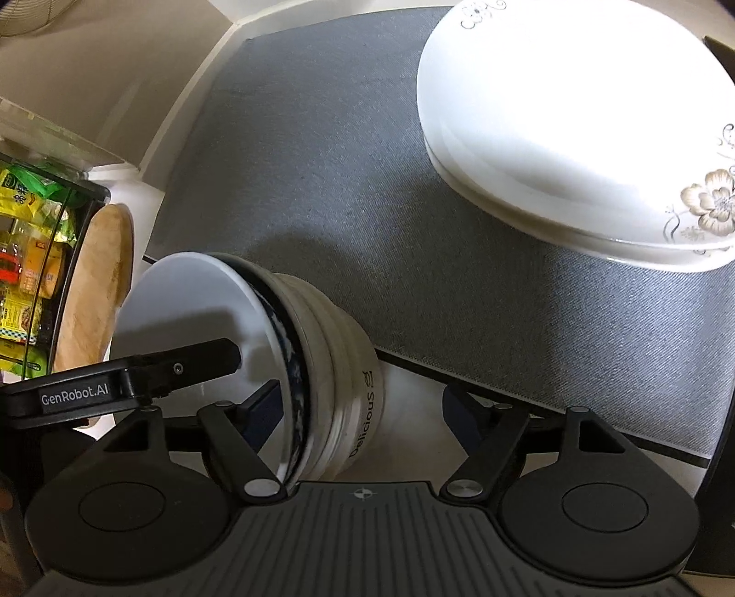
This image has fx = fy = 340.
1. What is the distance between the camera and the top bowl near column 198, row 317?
5.9 in
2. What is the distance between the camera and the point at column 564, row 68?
6.0 in
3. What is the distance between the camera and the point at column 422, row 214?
7.5 in
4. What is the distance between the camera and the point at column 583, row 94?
5.8 in
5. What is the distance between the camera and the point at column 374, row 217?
8.0 in
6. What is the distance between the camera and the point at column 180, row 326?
5.8 in
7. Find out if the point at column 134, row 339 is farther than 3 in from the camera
Yes
